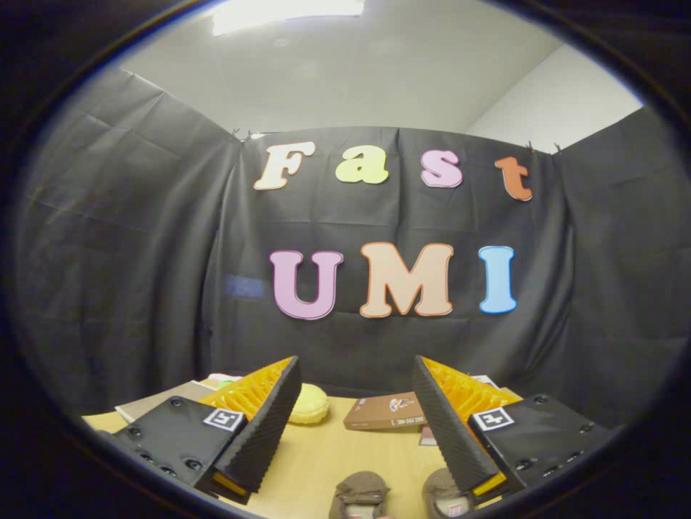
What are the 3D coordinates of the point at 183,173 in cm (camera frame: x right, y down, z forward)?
(-77.8, -47.3, 85.6)

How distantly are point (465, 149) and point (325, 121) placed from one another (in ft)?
6.165

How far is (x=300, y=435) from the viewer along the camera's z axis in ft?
1.455

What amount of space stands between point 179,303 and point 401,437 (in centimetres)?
99.9

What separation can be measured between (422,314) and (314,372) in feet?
1.671

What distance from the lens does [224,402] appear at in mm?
83

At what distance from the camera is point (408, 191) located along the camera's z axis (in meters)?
0.970

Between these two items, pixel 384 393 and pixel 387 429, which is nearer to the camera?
pixel 387 429

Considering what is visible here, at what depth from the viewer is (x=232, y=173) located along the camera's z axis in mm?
1114

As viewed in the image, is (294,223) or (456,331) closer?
(456,331)

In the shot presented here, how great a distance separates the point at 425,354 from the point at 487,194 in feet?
2.765

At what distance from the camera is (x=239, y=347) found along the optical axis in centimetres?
92.5

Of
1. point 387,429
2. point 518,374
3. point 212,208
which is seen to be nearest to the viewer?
point 387,429

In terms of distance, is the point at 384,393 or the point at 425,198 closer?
the point at 384,393

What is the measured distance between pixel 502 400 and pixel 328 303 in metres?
0.857

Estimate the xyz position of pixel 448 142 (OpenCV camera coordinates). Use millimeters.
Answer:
(515, -710, 1006)

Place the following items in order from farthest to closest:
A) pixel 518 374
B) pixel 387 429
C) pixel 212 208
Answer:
pixel 212 208
pixel 518 374
pixel 387 429

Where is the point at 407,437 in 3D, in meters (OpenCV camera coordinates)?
(0.148, 0.528, 0.424)

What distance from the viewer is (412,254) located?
2.943 ft

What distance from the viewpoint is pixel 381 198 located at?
97.1 centimetres

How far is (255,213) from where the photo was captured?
3.540 ft

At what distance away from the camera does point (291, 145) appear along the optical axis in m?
1.139

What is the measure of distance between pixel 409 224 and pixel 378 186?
0.805 ft
